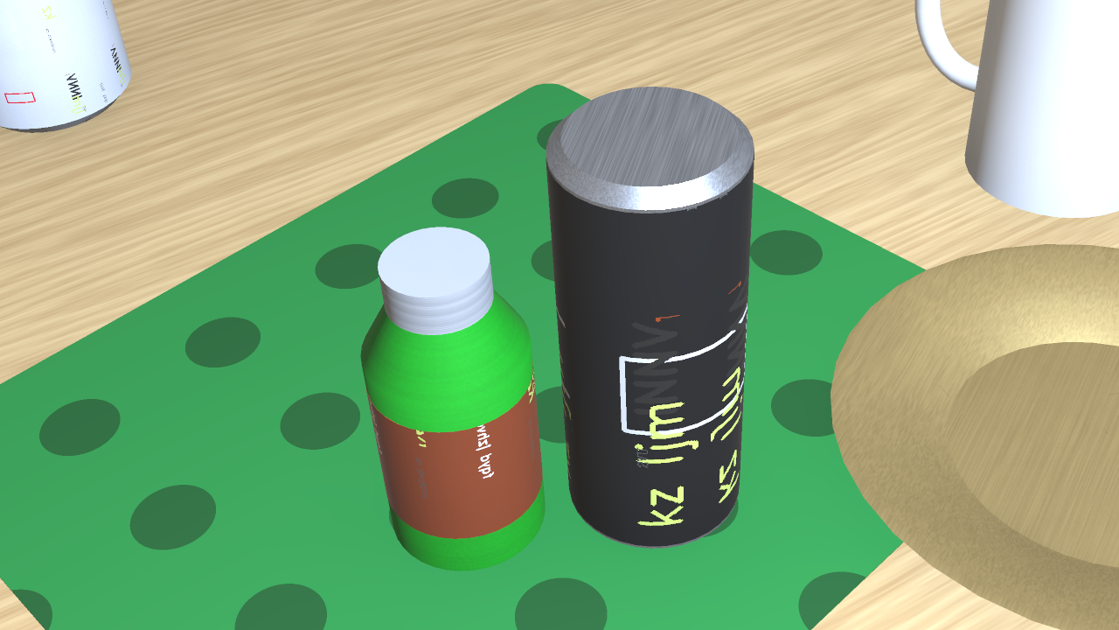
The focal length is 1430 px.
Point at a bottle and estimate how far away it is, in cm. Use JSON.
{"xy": [453, 404], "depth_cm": 38.5}
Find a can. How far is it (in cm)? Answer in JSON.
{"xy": [651, 309], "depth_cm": 36.6}
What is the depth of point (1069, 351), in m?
0.48
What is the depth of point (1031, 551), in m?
0.41
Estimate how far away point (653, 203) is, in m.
0.34
